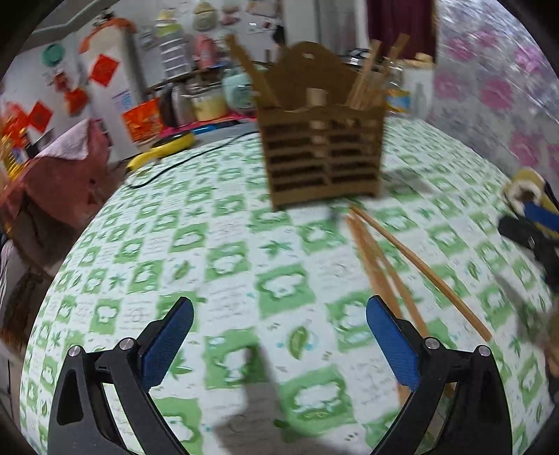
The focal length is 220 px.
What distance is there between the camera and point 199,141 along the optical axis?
2.030 ft

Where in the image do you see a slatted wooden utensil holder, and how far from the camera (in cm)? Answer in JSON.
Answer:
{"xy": [323, 140], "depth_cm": 20.7}

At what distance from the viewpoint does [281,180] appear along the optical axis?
0.231m

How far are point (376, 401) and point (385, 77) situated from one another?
282mm

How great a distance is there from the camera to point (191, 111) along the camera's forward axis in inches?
32.04

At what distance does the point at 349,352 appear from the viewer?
0.416ft

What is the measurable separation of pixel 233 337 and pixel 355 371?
89 millimetres

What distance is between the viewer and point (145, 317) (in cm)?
15.6

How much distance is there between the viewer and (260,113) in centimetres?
18.1

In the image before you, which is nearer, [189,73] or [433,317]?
[433,317]

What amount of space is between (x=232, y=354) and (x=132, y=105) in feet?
8.220

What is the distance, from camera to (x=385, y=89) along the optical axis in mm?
171

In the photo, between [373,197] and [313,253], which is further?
[373,197]

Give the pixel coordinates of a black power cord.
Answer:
(189,158)

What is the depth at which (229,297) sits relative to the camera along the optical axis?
170 mm

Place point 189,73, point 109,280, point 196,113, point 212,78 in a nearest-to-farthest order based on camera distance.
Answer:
point 109,280, point 196,113, point 189,73, point 212,78

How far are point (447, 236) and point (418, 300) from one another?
103 mm

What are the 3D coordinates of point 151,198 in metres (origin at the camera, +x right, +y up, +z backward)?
(-0.233, 0.072, -0.331)

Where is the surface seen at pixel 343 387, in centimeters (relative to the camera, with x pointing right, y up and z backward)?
(4.0, -9.5, -10.9)
